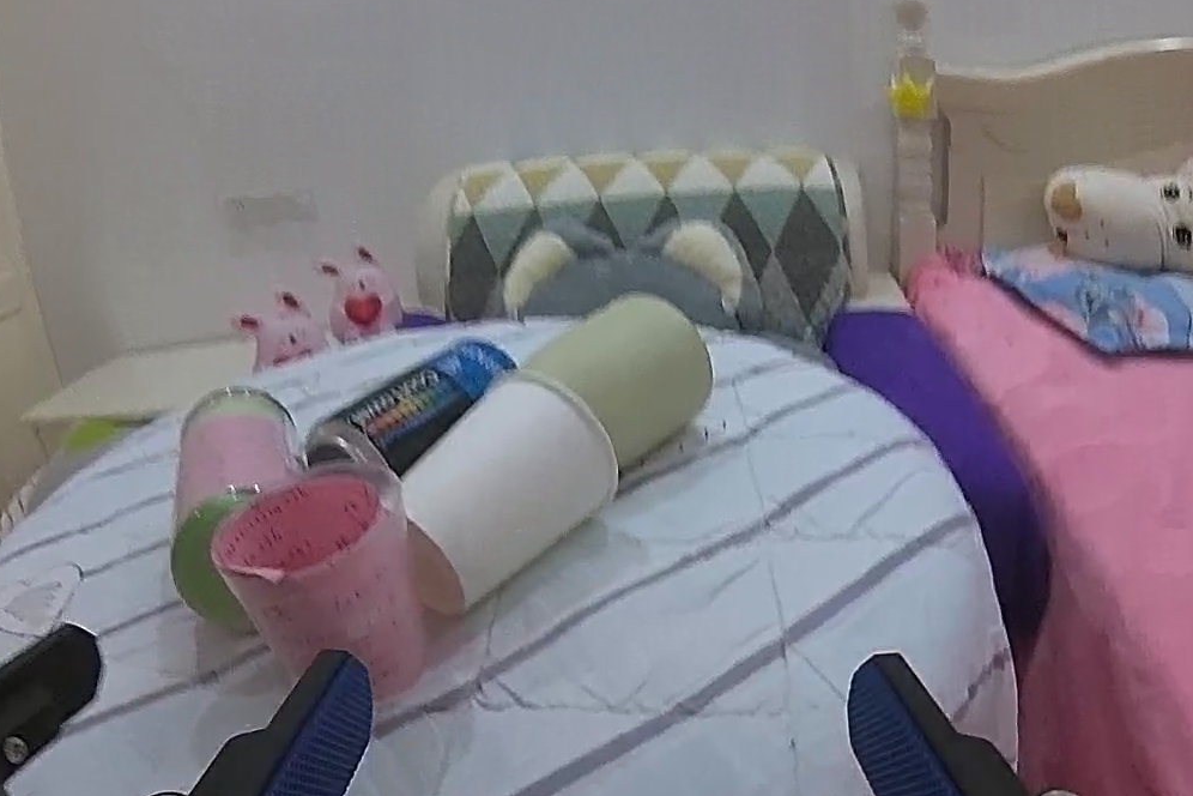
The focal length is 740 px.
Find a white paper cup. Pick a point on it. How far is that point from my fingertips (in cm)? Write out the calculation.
Where the fingertips would meet: pixel (612, 675), depth ≈ 12.9 cm
White paper cup: pixel (521, 468), depth ≈ 28.1 cm
Ahead = object depth - fingertip depth = 28.1 - 12.9 = 15.2 cm
Right of the fingertips ≈ -3.3 cm
Down from the fingertips ≈ -3.8 cm
Straight-line distance = sqrt(ahead^2 + right^2 + down^2) = sqrt(15.2^2 + (-3.3)^2 + (-3.8)^2) = 16.0 cm
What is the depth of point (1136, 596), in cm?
46.3
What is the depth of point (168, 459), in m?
0.436
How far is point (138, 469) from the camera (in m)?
0.426
